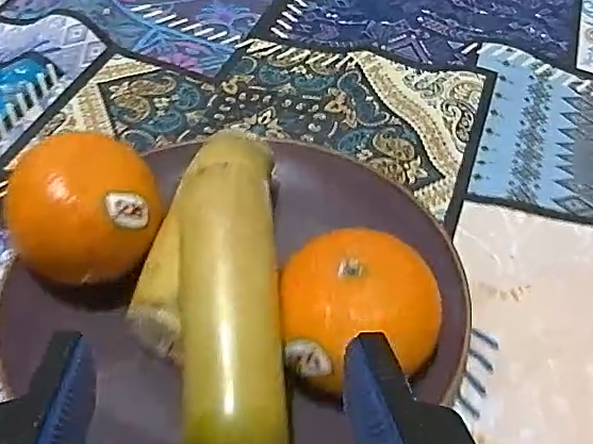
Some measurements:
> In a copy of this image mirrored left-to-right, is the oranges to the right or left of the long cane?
right
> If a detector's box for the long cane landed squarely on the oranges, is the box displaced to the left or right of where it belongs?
left
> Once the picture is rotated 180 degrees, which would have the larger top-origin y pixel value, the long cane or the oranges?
the oranges
